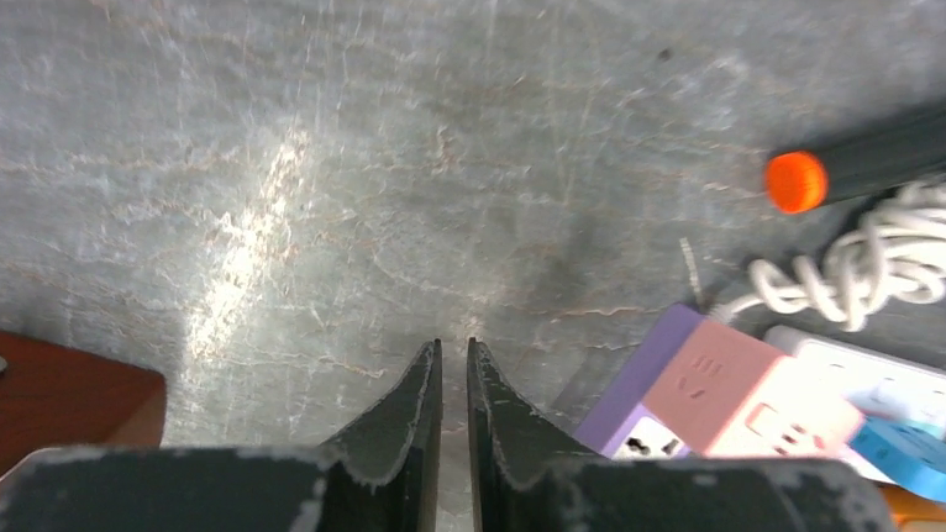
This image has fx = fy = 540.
(1) Which way does the pink cube-shaped block at pixel [739, 399] slide in the picture if it's pulled away from the small white power strip at pixel [902, 390], left or right?
Options: left | right
Solution: left
(2) If the pink cube-shaped block at pixel [739, 399] slid straight away from the gripper, which way would it move across this image, left or right?
Options: right | left
Solution: right
